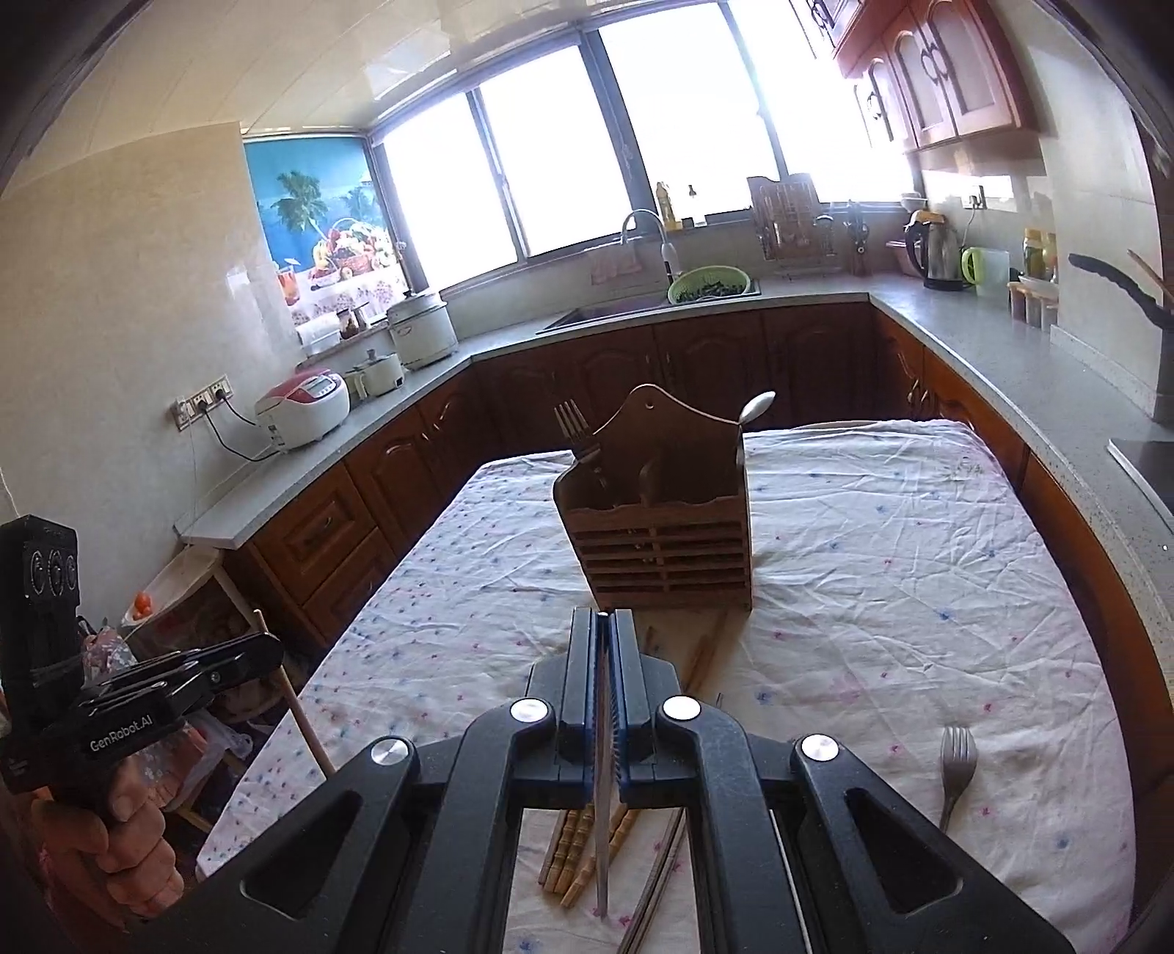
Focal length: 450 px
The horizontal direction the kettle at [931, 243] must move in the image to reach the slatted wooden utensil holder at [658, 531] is left.
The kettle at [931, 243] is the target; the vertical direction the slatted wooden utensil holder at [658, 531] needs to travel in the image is up.
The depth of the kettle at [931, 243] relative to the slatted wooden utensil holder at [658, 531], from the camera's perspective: farther.
